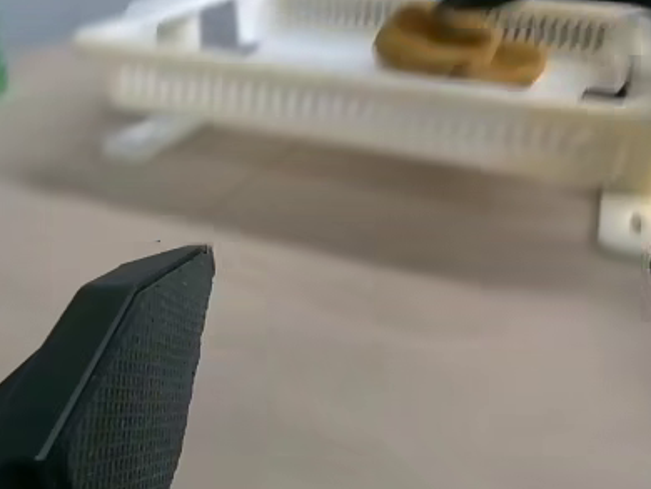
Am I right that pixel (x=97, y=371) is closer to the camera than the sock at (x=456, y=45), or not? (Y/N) Y.
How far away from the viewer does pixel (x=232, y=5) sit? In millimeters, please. I'd say 557 mm.
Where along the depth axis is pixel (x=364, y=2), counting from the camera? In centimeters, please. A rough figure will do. Looks like 55 cm.
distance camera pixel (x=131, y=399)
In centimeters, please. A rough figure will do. Its depth is about 7 cm.
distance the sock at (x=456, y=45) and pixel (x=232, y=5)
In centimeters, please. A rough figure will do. roughly 23 cm
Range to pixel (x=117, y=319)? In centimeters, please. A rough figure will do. That's 7 cm.
